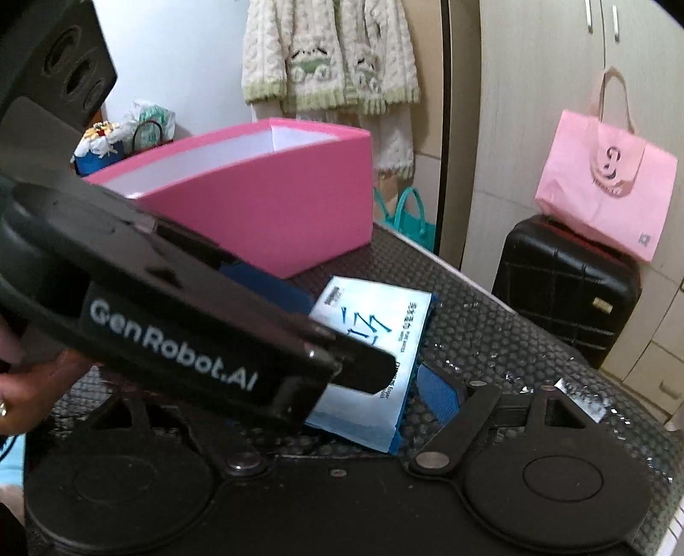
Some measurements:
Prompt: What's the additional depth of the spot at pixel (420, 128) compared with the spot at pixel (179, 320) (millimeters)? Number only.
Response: 954

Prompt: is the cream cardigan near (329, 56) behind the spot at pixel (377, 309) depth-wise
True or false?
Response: true

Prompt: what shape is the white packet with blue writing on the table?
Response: It's a flat rectangle.

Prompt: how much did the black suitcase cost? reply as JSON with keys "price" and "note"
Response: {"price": null, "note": "can't tell the price from the photo"}

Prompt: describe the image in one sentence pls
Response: A black gripper labelled GenRobot.AI is over a dark textured tabletop with a white packet and a pink box on it, with a hanging fluffy garment, a black suitcase and a pink bag in the background.

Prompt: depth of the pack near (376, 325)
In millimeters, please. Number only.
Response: 203

